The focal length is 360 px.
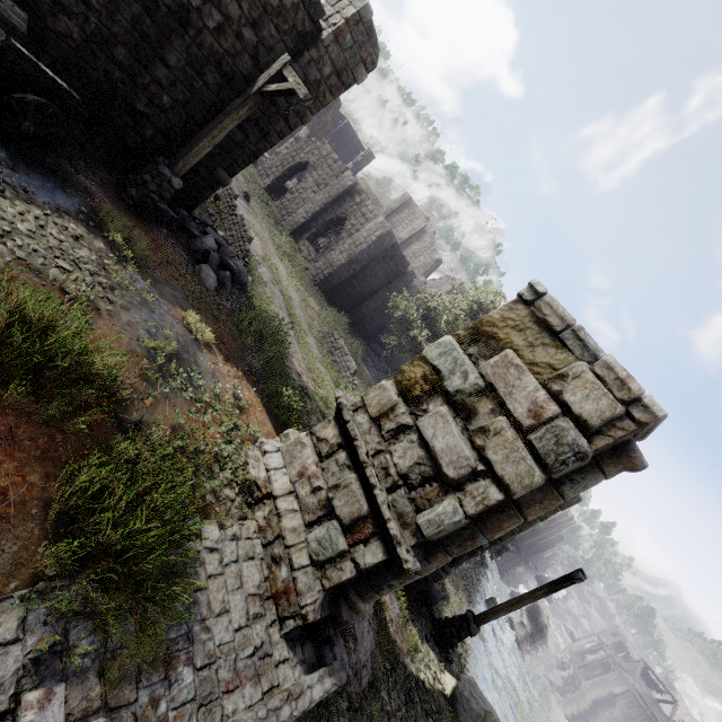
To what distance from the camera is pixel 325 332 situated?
16.6 m

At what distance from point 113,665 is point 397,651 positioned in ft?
24.0

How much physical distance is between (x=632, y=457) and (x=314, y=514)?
480 centimetres

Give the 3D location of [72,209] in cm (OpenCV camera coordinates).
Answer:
(-505, -266, 632)

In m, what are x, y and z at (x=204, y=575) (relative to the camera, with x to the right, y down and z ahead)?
(-2.10, 2.89, 4.86)

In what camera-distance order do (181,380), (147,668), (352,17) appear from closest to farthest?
(147,668) < (181,380) < (352,17)

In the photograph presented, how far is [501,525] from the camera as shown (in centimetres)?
539

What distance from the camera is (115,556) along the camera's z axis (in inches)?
148

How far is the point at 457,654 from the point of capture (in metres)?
13.0

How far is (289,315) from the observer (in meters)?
14.2

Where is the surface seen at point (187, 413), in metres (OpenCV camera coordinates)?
(-2.87, 0.87, 5.98)

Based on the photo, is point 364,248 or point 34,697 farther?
point 364,248

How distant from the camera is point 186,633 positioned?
425 centimetres

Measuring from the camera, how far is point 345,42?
897cm

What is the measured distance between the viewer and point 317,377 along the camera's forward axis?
41.9 feet

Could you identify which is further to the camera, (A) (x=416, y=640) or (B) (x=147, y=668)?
(A) (x=416, y=640)

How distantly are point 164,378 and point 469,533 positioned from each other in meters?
5.44

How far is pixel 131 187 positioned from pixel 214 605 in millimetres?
8579

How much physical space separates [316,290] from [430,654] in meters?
17.8

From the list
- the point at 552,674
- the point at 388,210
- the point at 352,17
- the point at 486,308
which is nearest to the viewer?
the point at 352,17

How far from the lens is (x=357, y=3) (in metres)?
8.62

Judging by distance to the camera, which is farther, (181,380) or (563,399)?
(181,380)

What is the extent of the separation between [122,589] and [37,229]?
5.08m
